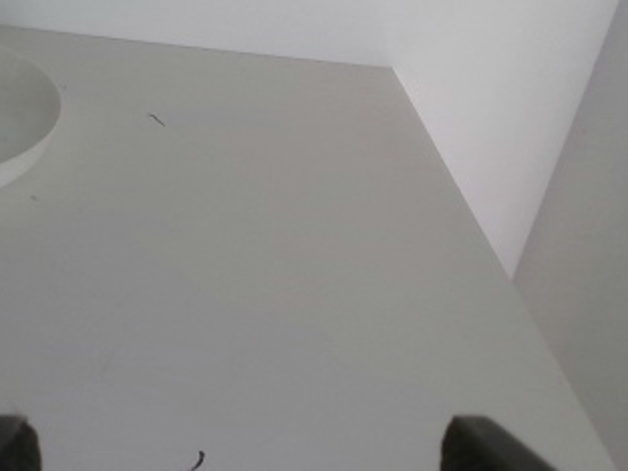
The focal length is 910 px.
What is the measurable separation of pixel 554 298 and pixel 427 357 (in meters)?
0.361

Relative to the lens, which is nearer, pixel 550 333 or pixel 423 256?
pixel 423 256

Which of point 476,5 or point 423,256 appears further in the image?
point 476,5

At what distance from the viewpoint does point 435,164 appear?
0.535m

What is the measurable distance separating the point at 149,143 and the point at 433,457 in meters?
0.247

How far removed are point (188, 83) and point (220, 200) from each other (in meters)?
0.142

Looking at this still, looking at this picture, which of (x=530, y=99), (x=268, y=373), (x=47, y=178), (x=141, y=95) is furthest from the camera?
(x=530, y=99)

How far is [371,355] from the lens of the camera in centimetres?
37.5

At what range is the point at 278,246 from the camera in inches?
16.98

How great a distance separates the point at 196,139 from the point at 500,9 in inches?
9.97

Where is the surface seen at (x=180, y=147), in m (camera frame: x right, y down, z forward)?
(-0.073, -0.048, 0.497)

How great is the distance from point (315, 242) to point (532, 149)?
0.324 meters

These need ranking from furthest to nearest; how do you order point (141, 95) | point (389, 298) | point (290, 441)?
point (141, 95)
point (389, 298)
point (290, 441)

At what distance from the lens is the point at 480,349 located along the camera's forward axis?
0.393m

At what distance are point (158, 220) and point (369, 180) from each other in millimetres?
129

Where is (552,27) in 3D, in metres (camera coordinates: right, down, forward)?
(0.162, -0.144, 0.656)

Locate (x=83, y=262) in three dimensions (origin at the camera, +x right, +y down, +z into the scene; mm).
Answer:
(-101, 12, 391)

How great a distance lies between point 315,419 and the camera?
337mm

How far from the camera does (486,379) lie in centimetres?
37.5

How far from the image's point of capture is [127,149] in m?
0.484

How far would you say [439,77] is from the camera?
66.6 centimetres

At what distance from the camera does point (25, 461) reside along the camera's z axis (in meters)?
0.102
